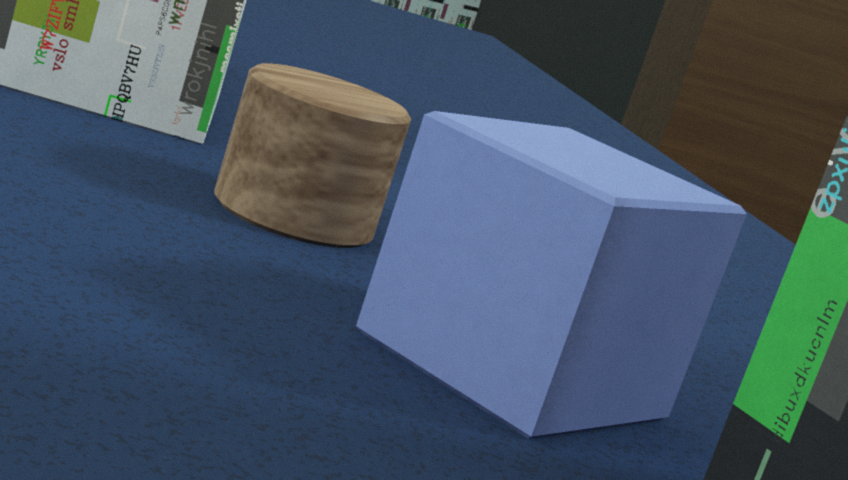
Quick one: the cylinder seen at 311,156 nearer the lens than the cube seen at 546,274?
no

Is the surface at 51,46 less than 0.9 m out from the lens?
yes

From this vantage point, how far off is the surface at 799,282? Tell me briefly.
It's roughly 0.254 m from the lens.

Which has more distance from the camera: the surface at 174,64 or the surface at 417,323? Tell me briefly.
Looks like the surface at 174,64.

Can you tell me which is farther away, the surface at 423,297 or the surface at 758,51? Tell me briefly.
The farther one is the surface at 758,51.

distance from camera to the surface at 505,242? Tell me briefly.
0.289 m from the camera.

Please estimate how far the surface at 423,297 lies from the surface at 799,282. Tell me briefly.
Close to 0.081 m.

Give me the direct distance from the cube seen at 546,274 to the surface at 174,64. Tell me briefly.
Around 0.178 m, point to point.

